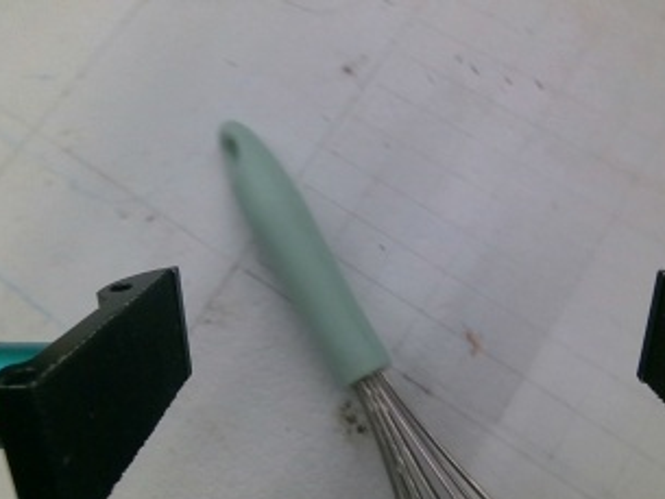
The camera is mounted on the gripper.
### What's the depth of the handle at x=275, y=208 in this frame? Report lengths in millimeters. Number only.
202

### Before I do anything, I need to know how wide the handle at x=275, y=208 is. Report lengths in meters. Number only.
0.023

